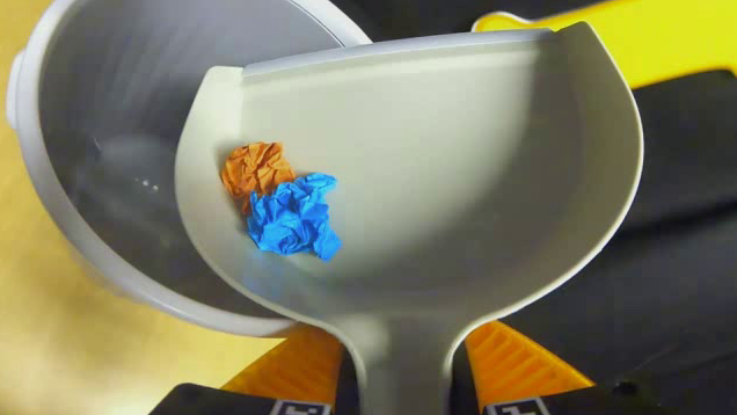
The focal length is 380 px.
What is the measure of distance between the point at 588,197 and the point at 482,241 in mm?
50

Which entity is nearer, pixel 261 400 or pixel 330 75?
pixel 261 400

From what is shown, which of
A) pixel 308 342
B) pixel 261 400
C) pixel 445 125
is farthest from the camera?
pixel 445 125

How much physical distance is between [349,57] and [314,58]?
1.9 centimetres

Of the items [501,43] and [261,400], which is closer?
[261,400]

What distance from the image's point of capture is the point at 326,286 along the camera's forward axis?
15.6 cm

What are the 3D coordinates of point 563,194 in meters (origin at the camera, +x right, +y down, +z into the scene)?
(0.084, -0.004, 0.144)

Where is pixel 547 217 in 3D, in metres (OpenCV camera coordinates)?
(0.075, 0.007, 0.143)

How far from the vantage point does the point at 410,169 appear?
0.541ft

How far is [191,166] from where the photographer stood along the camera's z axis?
0.16 m

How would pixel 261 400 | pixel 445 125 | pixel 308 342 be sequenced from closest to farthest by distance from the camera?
pixel 261 400 → pixel 308 342 → pixel 445 125

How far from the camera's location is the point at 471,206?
0.16m

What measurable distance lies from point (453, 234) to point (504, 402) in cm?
9.0

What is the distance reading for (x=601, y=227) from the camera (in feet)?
0.37

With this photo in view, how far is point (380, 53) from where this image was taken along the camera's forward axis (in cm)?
17.1

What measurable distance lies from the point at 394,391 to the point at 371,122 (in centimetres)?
13.2

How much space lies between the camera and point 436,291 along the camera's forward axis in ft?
0.47

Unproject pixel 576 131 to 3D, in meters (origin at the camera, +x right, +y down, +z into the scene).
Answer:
(0.095, -0.037, 0.147)

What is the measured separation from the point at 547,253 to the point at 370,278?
74mm

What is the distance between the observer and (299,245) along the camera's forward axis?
16.6cm

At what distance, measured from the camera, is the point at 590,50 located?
13.4 cm

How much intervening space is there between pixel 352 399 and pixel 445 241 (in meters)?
0.09

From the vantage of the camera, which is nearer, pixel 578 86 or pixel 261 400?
pixel 261 400
